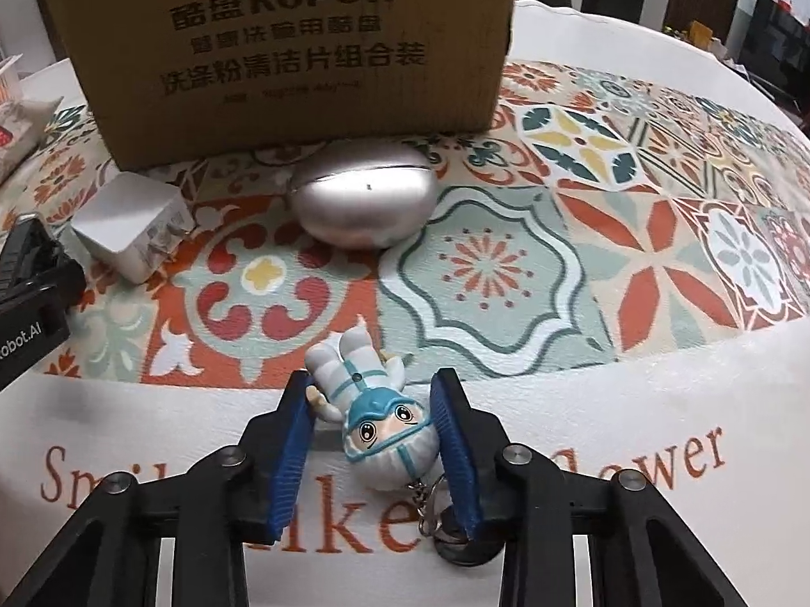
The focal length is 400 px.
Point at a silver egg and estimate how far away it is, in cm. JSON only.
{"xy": [363, 192], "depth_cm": 14.5}
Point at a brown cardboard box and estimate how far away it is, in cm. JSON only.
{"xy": [324, 2], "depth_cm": 14.2}
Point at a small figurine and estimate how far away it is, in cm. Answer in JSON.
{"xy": [391, 444], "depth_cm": 9.2}
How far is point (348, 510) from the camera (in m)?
0.103
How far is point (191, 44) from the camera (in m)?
0.148
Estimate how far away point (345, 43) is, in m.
0.160
